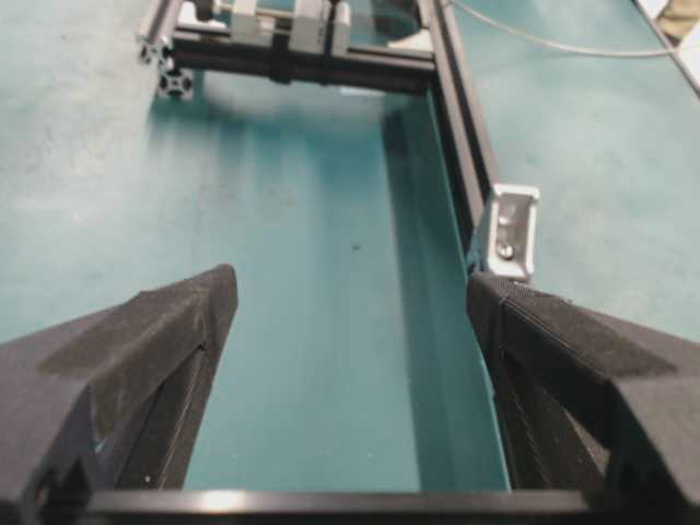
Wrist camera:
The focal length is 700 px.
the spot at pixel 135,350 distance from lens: 11.1 cm
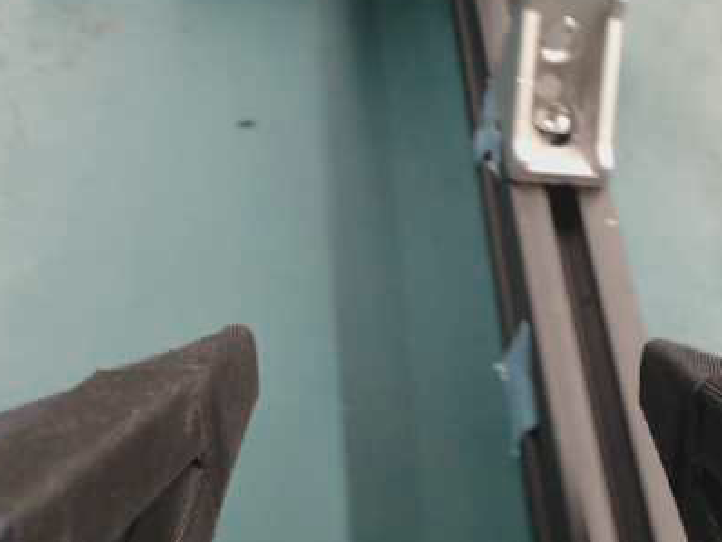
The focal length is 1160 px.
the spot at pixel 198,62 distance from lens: 27.5 cm
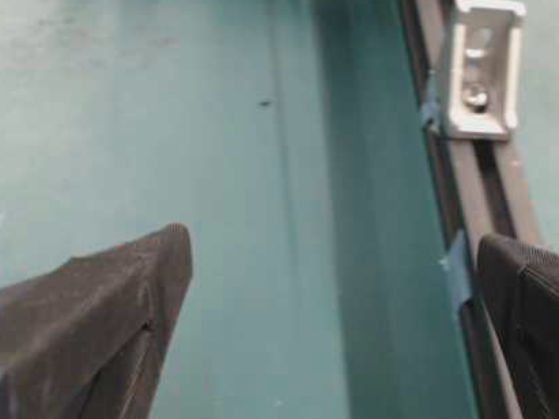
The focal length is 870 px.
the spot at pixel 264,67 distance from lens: 30.4 cm
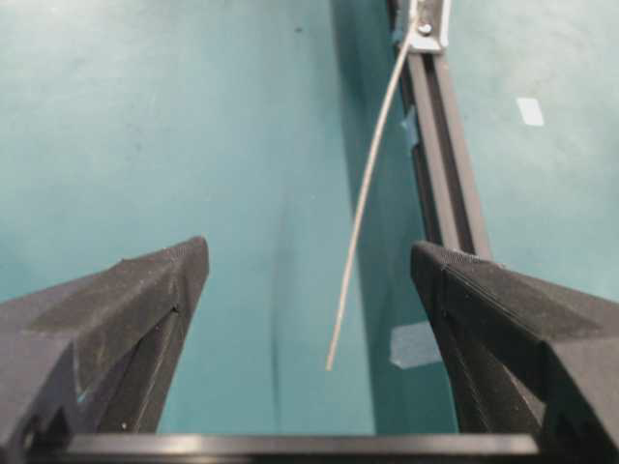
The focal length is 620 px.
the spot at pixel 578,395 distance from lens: 8.8 cm
